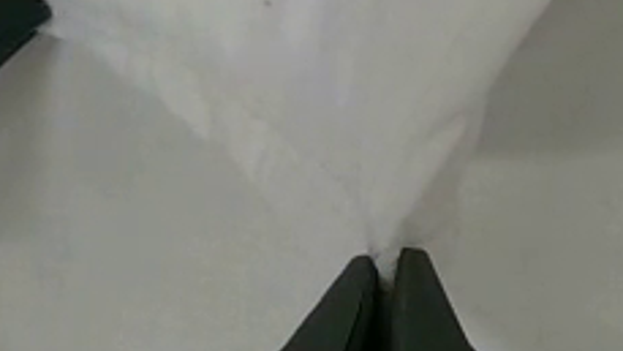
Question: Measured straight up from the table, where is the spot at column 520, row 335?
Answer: 0.0 centimeters

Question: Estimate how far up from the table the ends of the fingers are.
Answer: 8.6 centimeters

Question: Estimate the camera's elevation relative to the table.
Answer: 19.2 centimeters

